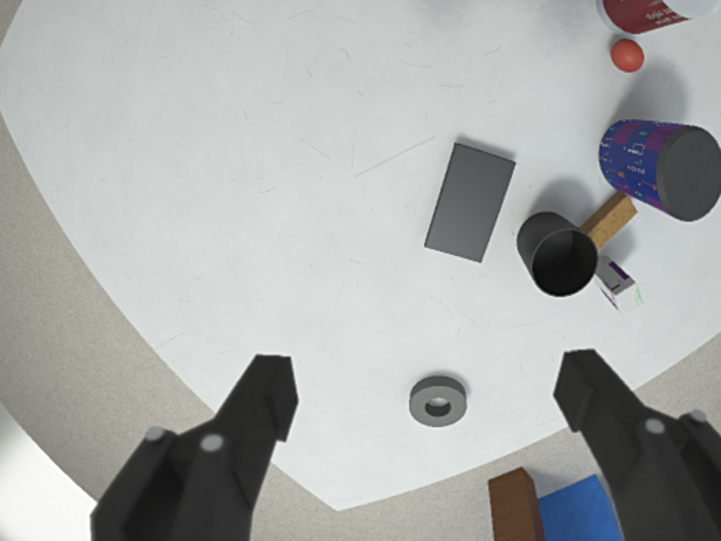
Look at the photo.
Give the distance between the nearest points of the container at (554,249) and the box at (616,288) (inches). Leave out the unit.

1

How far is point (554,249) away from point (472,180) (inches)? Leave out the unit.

4

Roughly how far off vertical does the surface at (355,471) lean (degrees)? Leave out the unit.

90

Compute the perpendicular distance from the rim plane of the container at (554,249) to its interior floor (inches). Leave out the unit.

2

